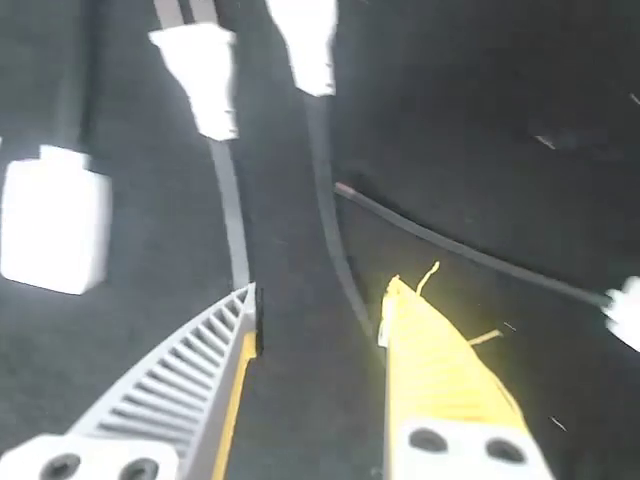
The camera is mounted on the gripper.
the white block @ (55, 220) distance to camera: 0.174 meters
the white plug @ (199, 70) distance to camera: 0.167 meters
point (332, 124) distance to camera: 0.182 meters
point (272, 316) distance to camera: 0.204 meters
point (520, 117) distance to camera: 0.180 meters
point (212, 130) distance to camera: 0.176 meters
